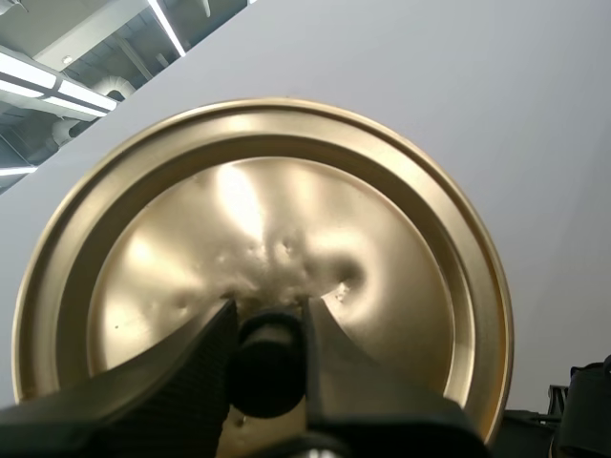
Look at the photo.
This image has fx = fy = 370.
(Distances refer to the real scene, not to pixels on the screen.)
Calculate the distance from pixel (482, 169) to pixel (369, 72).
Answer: Around 18.8 cm
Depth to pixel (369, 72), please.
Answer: Around 47.5 cm
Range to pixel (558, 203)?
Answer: Around 47.7 cm
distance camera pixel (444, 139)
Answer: Around 44.8 cm
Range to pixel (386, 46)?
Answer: Around 47.0 cm
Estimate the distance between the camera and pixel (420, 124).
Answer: Around 45.4 cm
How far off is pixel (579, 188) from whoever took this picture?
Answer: Around 47.7 cm
